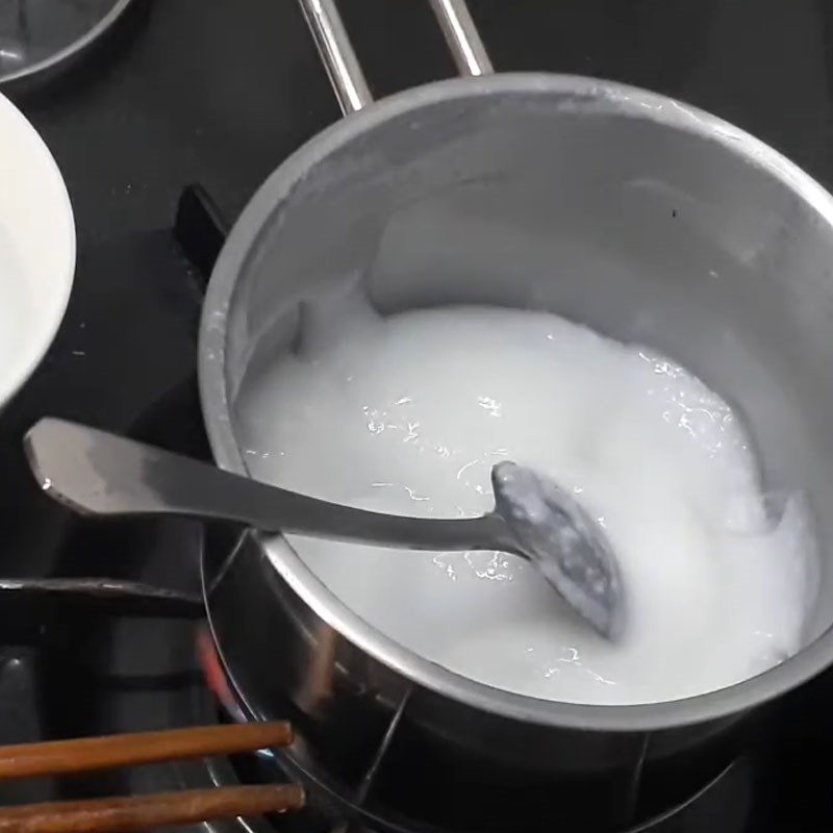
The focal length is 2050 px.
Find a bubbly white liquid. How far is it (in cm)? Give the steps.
Position in the image: (566, 431)
Opposite edges: (262, 373), (800, 619)
Size in the image = sqrt((800 - 262)^2 + (619 - 373)^2) = 592 px
True size ≈ 16.2 cm
Distance = focal length * true size / size in the image = 2050 * 16.2 / 592 = 56.1 cm
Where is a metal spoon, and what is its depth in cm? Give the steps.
Position in the image: (282, 510)
Opposite edges: (28, 456), (615, 560)
Size in the image = sqrt((615 - 28)^2 + (560 - 456)^2) = 596 px
True size ≈ 13.5 cm
Distance = focal length * true size / size in the image = 2050 * 13.5 / 596 = 46.4 cm
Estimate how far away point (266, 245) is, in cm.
49.0
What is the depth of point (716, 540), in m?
0.566
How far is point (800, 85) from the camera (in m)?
0.670
